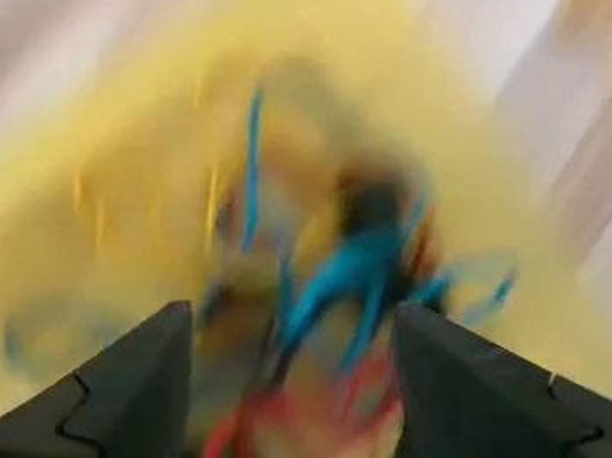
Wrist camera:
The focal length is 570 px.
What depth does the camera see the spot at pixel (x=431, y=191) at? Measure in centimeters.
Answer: Approximately 24.3 cm.
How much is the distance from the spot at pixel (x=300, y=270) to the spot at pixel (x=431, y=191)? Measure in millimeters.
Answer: Estimated: 64 mm.
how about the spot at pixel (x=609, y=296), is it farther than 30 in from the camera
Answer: no
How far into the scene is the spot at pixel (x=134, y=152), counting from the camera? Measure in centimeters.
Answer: It's about 21.0 cm away.
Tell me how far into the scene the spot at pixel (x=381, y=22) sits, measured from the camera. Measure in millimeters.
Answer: Estimated at 232 mm.
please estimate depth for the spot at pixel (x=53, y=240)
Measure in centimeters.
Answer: 20.5 cm.
